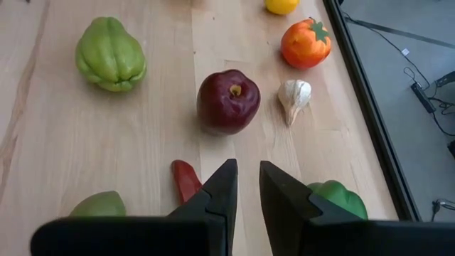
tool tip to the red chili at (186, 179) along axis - 114 mm
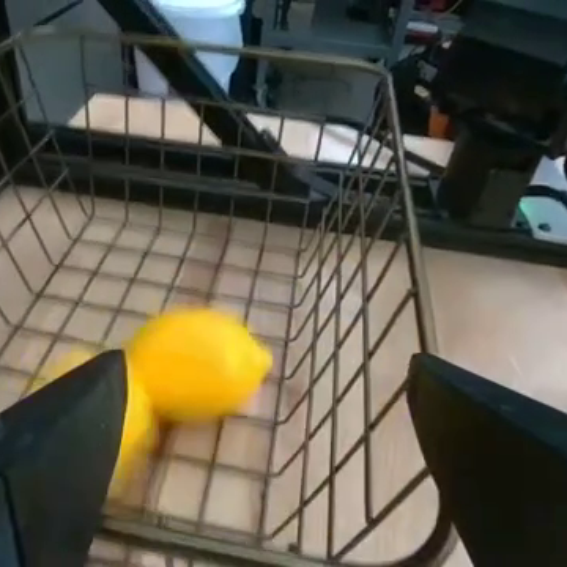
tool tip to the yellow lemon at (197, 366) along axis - 103 mm
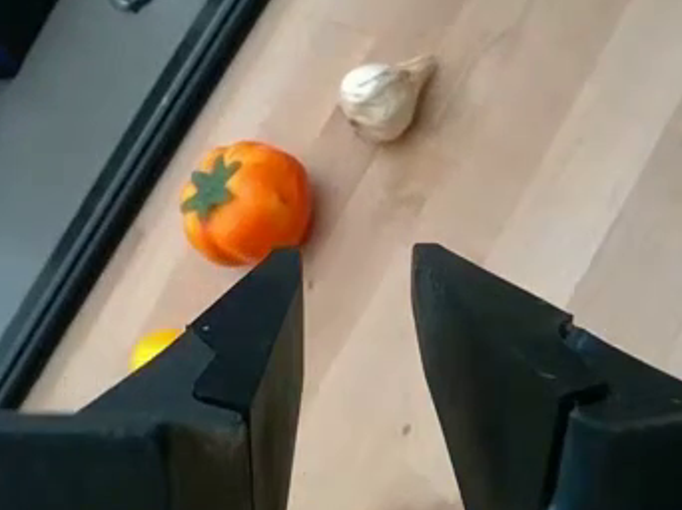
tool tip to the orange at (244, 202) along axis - 247 mm
